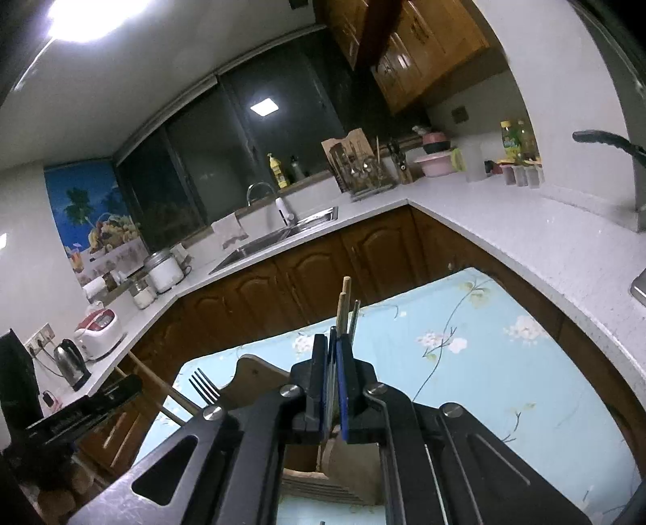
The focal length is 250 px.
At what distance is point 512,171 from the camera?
25.20 inches

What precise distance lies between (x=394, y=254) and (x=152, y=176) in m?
2.169

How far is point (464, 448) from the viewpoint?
48 millimetres

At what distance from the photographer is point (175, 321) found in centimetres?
128.6

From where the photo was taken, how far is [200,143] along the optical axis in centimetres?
164.7

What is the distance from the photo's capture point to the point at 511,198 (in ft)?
1.885

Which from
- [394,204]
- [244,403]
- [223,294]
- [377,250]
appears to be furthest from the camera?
[223,294]

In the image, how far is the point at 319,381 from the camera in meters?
0.084

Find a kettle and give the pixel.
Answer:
[72, 363]

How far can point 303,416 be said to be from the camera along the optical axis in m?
0.071

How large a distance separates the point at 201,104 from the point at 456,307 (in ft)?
7.380

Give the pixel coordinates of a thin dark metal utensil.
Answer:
(354, 319)

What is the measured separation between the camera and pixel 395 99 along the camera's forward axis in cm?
122.2

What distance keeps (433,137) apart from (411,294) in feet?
4.032

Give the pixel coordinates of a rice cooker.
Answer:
(99, 331)

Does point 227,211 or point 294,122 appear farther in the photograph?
point 227,211

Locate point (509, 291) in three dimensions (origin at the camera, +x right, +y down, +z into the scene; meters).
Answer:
(0.362, 0.028, 0.400)

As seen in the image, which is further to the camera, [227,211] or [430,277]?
[227,211]

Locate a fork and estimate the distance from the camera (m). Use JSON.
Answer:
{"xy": [204, 387], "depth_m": 0.217}

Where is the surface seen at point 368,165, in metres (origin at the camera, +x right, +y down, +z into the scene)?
(0.238, -0.659, 1.357)

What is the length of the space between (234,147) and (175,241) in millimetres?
997
